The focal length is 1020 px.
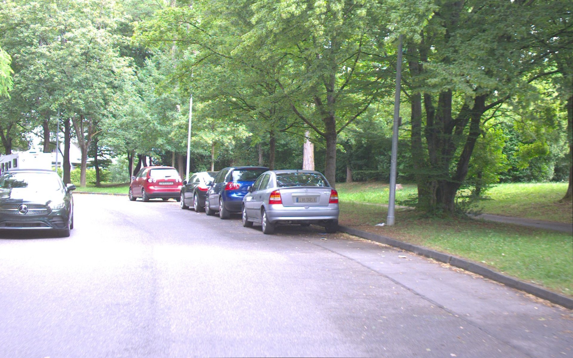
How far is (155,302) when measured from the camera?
11174 millimetres

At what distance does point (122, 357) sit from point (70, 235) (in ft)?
47.0

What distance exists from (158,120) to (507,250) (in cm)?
4084

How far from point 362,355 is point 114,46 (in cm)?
5935

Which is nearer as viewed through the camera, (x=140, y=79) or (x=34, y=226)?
(x=34, y=226)

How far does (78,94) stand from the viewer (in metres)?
66.5

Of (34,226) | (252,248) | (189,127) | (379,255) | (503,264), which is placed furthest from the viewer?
(189,127)

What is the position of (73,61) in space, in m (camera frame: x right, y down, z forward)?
(-13.69, -7.33, 66.34)

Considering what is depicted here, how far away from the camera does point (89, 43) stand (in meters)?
73.6

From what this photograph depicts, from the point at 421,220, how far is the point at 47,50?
47.4m

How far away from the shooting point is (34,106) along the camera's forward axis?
69788 millimetres

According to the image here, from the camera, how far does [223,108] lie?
1535 inches

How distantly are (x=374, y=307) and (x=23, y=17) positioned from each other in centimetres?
6046

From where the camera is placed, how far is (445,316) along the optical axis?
10.4 metres

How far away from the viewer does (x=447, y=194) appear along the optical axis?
79.7ft

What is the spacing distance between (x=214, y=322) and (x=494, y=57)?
10.3m

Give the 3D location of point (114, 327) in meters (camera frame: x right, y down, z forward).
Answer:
(-1.60, 1.42, 9.64)

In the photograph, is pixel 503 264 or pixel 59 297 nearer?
pixel 59 297

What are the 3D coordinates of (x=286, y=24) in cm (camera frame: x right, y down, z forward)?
(3, -270, 1839)

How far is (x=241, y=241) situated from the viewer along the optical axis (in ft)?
67.0

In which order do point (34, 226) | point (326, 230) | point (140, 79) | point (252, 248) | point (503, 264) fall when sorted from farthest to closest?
point (140, 79)
point (326, 230)
point (34, 226)
point (252, 248)
point (503, 264)

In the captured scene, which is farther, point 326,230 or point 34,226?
point 326,230

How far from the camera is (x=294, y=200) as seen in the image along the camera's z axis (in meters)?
22.2
